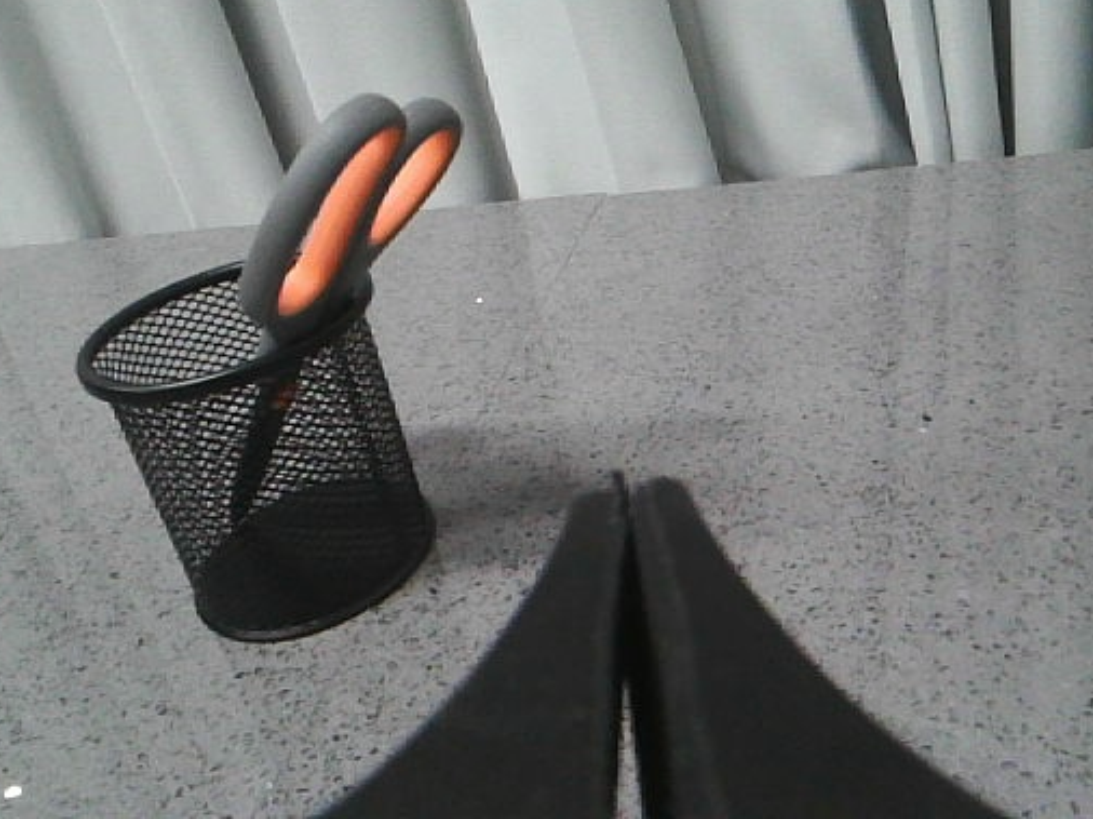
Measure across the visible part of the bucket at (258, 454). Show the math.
Real span ~ 12.5 cm
Opposite edges: (197, 276), (364, 610)
Apparent span = sqrt((364 - 197)**2 + (610 - 276)**2) = 373 px
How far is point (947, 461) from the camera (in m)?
0.36
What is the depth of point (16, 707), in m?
0.33
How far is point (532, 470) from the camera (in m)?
0.40
